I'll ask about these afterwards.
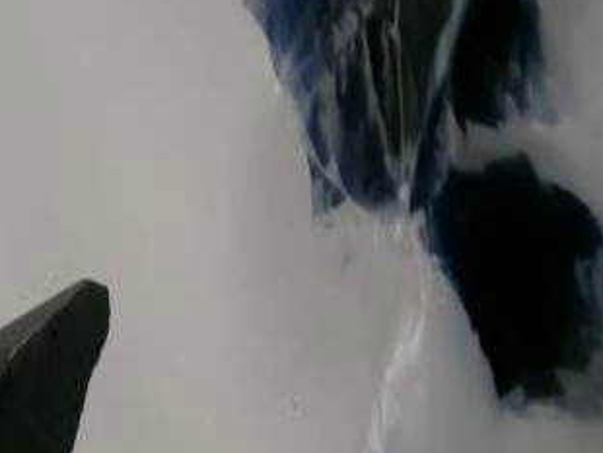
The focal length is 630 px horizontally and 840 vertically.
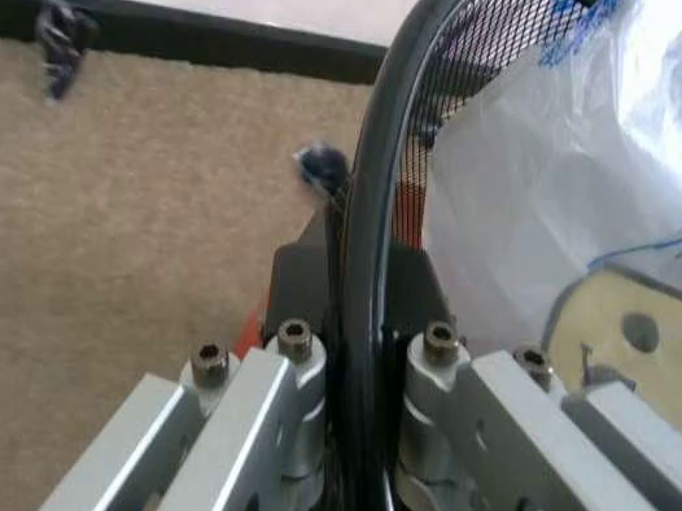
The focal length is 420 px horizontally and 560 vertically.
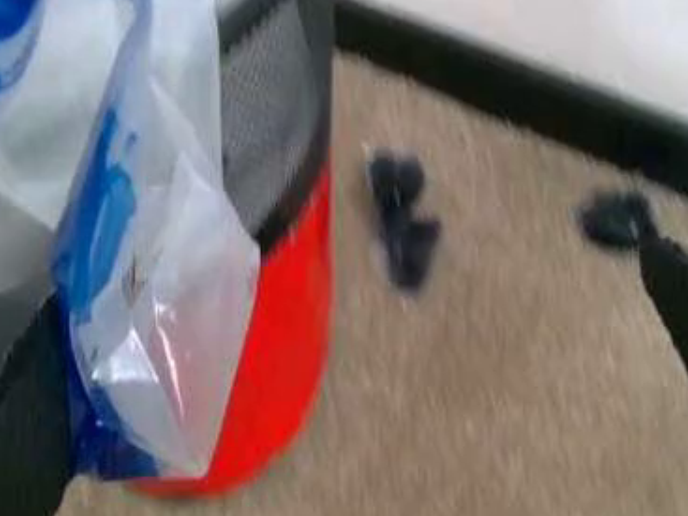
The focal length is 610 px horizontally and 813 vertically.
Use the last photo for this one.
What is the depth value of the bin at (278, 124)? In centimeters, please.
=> 23.1 cm.
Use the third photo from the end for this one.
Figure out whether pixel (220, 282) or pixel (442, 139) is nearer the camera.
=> Pixel (442, 139).
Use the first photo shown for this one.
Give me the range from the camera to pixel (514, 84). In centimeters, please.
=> 12.7 cm.
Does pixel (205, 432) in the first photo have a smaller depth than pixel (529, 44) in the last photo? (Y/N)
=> Y.
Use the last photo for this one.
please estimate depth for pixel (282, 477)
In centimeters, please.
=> 38.8 cm.
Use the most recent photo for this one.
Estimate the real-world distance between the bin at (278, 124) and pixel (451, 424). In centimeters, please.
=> 22.5 cm.
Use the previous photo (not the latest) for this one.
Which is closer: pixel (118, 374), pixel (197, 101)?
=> Pixel (118, 374).
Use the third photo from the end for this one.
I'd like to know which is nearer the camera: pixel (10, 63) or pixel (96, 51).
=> Pixel (96, 51).
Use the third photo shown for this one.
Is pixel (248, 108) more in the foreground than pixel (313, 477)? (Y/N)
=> Y.
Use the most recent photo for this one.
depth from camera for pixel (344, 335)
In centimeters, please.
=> 43.4 cm.
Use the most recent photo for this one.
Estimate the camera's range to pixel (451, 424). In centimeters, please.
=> 39.7 cm.
